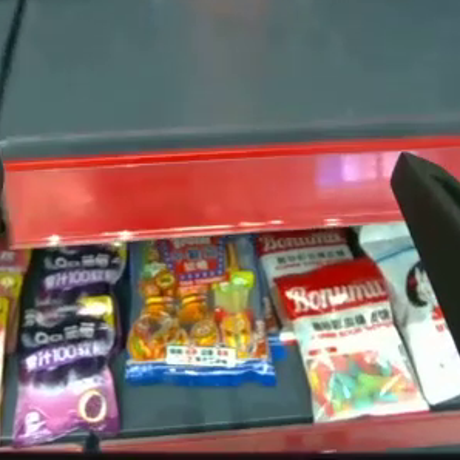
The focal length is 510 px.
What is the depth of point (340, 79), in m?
0.249
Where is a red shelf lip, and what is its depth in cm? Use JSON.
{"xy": [138, 196], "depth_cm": 22.3}
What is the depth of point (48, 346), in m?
0.568
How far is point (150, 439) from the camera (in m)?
0.518
